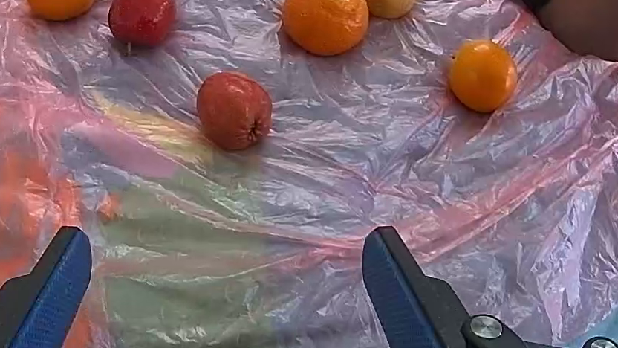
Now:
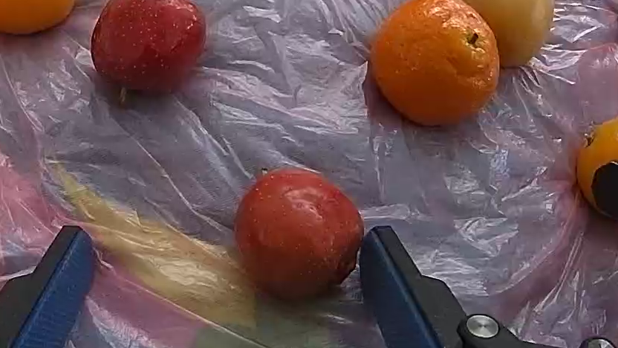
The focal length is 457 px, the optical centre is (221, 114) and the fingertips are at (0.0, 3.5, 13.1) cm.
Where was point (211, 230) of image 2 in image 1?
[184, 116]
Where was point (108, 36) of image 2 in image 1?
[118, 13]
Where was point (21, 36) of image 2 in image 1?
[60, 21]
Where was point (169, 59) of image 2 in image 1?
[155, 23]
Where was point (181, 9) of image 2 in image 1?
out of view
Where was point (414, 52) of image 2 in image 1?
[302, 5]
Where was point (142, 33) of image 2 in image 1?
[138, 9]
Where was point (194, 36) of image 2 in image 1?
[169, 10]
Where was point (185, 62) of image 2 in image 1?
[165, 26]
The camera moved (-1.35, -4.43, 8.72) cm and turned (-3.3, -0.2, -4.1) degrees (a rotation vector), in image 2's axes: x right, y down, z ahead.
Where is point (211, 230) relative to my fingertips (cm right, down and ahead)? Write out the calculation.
In image 1: (184, 116)
Lens distortion: small
Corrected for the turn = (184, 116) rotated by (3.3, 0.2, 4.1) degrees = (186, 87)
Shift in y = 87 − 230 = -143 px
Pixels from centre = 87 − 114 = -27 px
Depth = (focal length × move down − pixels from centre × move ahead) / shift = (457 × (-4.43) − (-27) × 8.72) / (-143) = (-2024.51 − (-235.44)) / (-143) = -1789.07 / (-143) = 12.5 cm
Right of the camera = (x − centre x) × depth / focal length = (211 − 221) × 12.5 / 457 = -0.3 cm
Down from the camera = (y − centre y) × depth / focal length = (230 − 114) × 12.5 / 457 = 3.2 cm
From the fingertips = (right, down, depth) − fingertips = (-0.3, 3.2, 12.5) − (0.0, 3.5, 13.1) = (-0.3, -0.3, -0.6) cm
Between the fingers? yes
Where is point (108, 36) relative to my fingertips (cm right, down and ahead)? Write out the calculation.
In image 1: (118, 13)
Lens distortion: too large to triangulate
Depth ≈ 12.9 cm
Right of the camera = (x − centre x) × depth / focal length = (108 − 221) × 12.9 / 457 = -3.2 cm
Down from the camera = (y − centre y) × depth / focal length = (36 − 114) × 12.9 / 457 = -2.2 cm
From the fingertips = (right, down, depth) − fingertips = (-3.2, -2.2, 12.9) − (0.0, 3.5, 13.1) = (-3.2, -5.7, -0.2) cm
Between the fingers? no
